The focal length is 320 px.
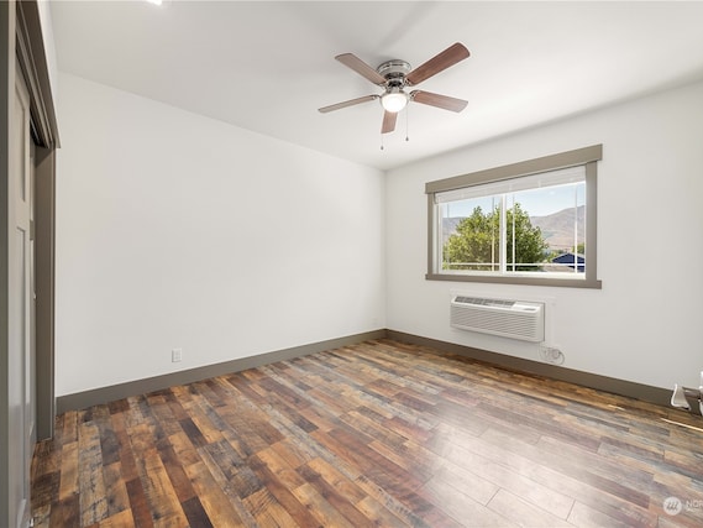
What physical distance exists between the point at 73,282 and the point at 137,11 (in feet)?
6.46

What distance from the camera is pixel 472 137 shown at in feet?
12.0

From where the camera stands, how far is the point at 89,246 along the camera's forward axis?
8.69ft

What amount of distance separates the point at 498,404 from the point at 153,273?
3.20 metres

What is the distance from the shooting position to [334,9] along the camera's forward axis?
1.86 metres

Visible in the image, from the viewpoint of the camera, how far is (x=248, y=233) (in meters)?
3.57

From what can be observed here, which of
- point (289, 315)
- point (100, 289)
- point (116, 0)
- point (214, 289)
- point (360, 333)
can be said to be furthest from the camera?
point (360, 333)

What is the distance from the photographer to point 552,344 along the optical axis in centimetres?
326

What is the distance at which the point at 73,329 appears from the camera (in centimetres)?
257

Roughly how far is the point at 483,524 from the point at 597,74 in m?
3.08

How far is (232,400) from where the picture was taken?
9.10 ft

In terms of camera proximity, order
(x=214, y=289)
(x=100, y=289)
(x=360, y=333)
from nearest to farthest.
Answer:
(x=100, y=289), (x=214, y=289), (x=360, y=333)

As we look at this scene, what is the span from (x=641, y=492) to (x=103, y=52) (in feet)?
13.8

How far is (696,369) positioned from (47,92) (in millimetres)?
4660

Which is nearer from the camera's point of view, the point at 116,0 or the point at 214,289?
the point at 116,0

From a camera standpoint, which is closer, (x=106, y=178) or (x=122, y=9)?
(x=122, y=9)

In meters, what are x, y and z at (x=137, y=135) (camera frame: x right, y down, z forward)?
(-1.86, -1.12, 2.88)

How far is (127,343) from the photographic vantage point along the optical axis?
2.81 metres

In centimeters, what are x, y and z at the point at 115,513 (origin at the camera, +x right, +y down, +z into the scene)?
(-111, 117, 155)

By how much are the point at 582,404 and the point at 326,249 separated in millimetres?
3125

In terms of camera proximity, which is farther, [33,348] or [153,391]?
[153,391]

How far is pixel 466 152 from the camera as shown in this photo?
4.03m

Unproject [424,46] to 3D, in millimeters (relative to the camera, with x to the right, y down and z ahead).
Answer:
(487, -1446, 2145)
